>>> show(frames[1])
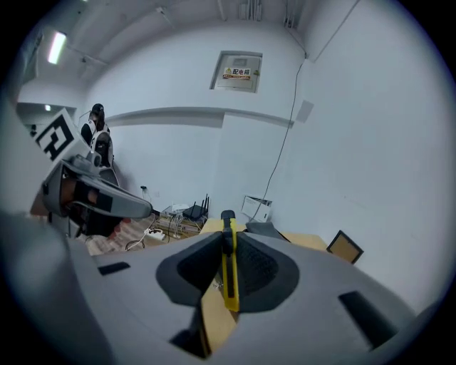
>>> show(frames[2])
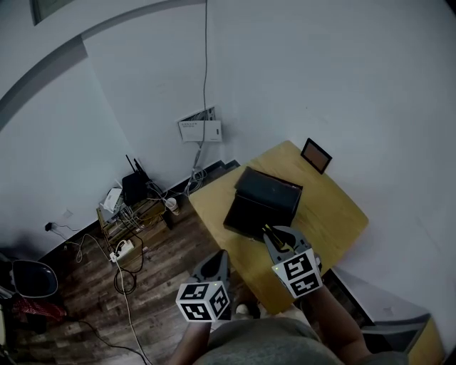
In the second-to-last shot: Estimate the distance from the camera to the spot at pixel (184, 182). 1222 mm.
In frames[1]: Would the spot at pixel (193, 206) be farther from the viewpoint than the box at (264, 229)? Yes.
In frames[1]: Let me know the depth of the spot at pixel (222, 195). 1098 mm.
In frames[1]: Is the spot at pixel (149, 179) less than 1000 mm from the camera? No.
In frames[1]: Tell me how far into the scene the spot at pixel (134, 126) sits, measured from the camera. 1221 mm.
